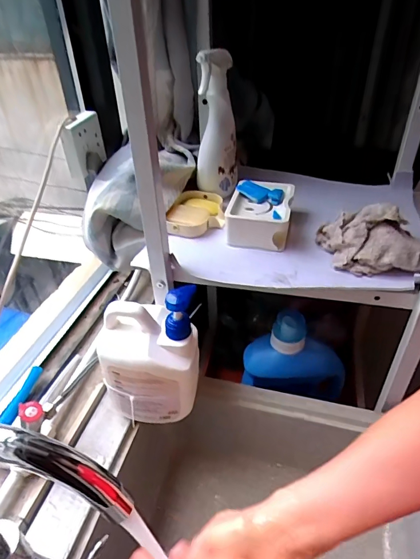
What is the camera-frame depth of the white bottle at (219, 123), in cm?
70.3
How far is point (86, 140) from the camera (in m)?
0.684
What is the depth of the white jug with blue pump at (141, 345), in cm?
59.5
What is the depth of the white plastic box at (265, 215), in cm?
67.0
